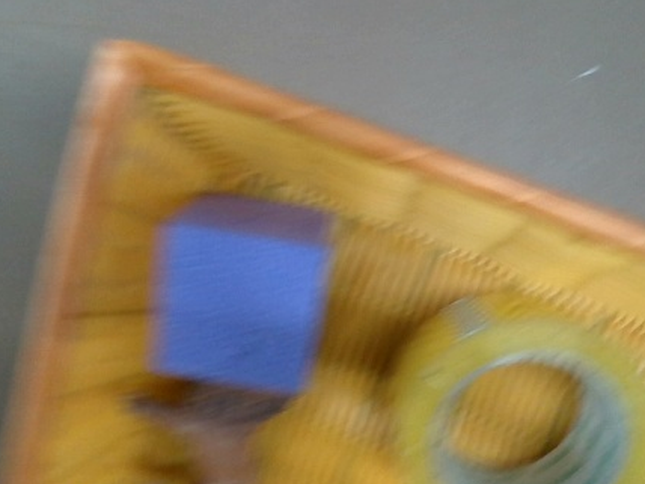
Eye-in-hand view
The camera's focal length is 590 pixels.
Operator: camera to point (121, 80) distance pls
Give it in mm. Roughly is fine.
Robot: 208 mm.
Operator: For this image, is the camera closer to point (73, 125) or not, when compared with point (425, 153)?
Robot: No.
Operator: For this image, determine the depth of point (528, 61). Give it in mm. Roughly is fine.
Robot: 266 mm.
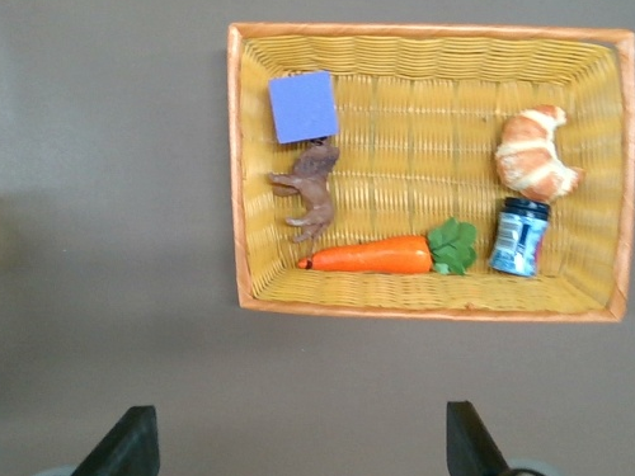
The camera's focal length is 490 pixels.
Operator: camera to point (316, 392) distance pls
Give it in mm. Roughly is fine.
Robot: 560 mm.
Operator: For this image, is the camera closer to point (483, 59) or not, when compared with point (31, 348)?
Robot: Yes.
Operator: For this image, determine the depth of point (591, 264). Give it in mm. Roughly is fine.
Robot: 509 mm.
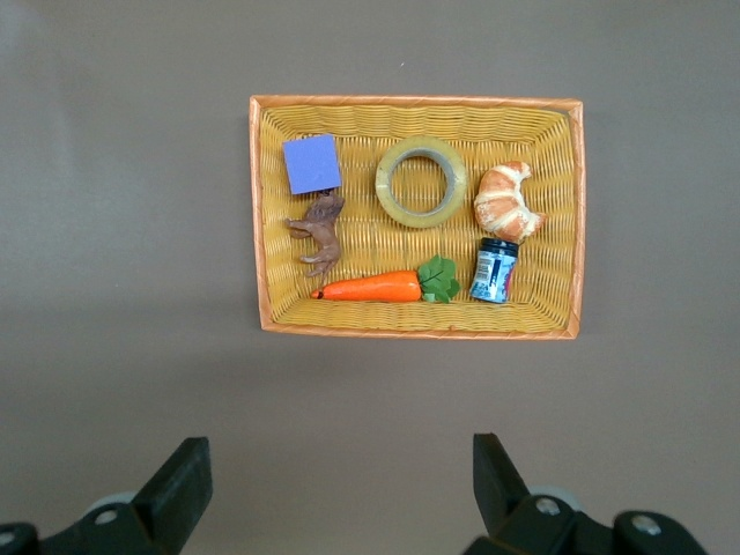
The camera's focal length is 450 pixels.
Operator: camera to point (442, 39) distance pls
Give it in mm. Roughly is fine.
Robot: 573 mm.
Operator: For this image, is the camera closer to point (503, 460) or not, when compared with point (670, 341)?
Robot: Yes.
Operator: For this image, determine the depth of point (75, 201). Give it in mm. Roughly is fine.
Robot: 597 mm.
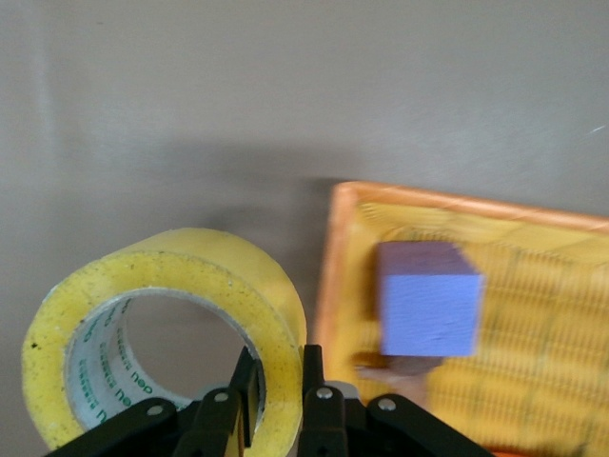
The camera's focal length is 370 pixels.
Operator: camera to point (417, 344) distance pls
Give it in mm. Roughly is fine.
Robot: 241 mm.
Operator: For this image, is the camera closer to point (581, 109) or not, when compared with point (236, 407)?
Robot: No.
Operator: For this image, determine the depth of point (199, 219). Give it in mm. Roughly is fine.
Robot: 322 mm.
